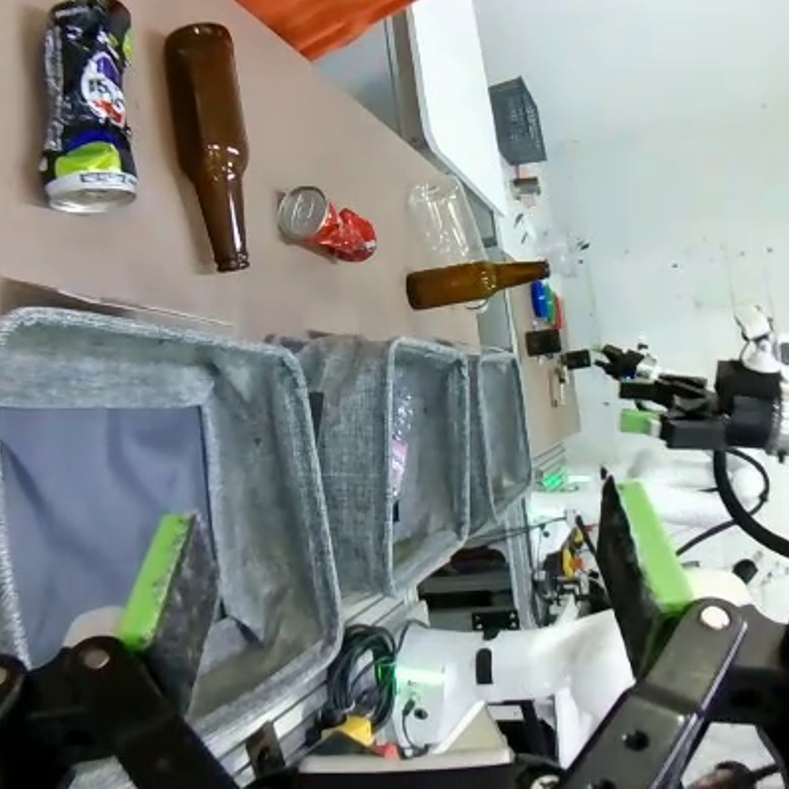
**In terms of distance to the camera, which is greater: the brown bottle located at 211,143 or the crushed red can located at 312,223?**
The crushed red can.

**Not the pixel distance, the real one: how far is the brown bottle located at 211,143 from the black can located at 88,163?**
141 mm.

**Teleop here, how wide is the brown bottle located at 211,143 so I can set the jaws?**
54 mm.

